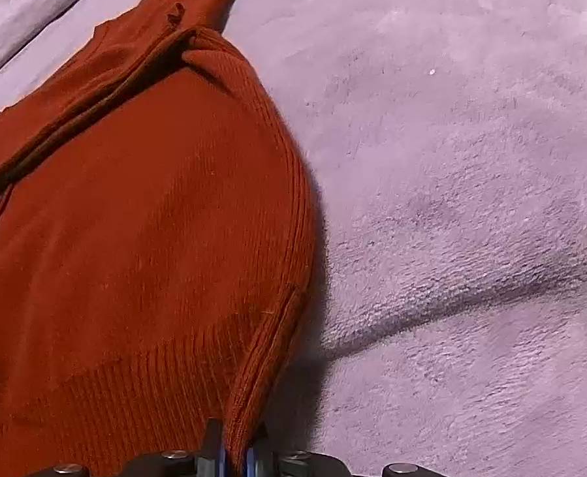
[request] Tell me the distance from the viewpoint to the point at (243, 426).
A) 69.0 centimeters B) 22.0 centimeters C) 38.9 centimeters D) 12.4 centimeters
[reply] D
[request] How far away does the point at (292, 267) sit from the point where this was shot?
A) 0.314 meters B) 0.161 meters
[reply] B
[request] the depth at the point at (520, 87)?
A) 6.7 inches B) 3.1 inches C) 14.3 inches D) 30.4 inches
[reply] A
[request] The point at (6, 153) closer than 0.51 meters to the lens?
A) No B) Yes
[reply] B
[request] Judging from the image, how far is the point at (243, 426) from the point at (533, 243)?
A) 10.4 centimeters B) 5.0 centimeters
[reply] A
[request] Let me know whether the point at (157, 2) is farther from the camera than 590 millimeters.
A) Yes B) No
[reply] B
